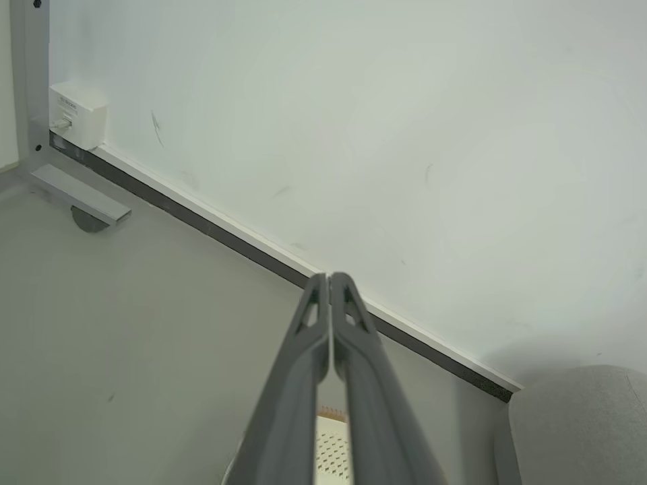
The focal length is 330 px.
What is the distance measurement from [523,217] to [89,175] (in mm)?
846

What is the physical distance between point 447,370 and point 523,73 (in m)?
0.655

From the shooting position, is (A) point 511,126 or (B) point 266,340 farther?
(B) point 266,340

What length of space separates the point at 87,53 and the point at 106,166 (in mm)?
209

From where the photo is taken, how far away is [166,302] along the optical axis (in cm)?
58.4

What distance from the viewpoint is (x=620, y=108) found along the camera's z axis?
17.97 inches

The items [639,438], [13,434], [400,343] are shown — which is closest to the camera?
[13,434]

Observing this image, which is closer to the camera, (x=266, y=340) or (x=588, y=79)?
(x=588, y=79)

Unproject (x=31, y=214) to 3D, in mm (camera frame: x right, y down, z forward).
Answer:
(-524, -51, 572)

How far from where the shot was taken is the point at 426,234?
62.7 centimetres

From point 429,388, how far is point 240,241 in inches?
21.60

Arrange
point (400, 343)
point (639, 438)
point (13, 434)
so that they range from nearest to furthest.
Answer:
point (13, 434), point (639, 438), point (400, 343)

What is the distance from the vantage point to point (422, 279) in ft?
2.257

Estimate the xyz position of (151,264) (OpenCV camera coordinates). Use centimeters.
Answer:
(-32.9, 4.2, 62.2)

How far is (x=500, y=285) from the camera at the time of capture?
0.655 m

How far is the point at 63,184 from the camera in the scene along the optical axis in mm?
559

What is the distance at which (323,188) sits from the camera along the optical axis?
624 mm

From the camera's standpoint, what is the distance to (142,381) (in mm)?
476

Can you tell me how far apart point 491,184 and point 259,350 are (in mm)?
504

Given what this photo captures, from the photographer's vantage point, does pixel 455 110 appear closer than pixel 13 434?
No

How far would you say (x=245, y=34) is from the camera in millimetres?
514

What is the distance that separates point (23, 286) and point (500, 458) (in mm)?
897

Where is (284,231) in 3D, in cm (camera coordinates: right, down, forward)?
(-8.3, -2.3, 69.5)
